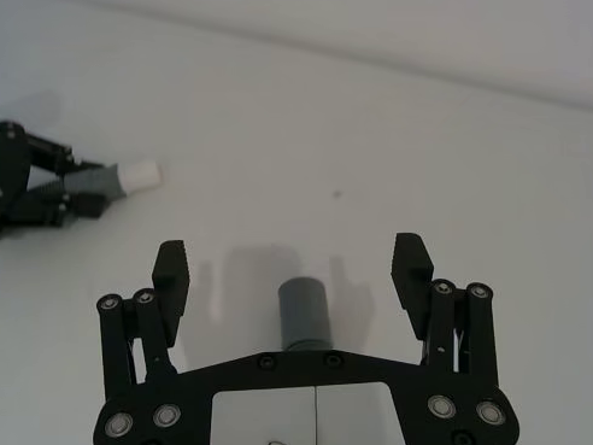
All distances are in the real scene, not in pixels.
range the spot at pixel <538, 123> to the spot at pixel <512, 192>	10.1 centimetres
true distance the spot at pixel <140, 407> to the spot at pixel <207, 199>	29.2 centimetres
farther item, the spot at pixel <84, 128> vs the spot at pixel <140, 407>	The spot at pixel <84, 128>
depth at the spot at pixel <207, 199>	39.5 centimetres
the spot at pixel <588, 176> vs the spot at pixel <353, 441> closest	The spot at pixel <353, 441>
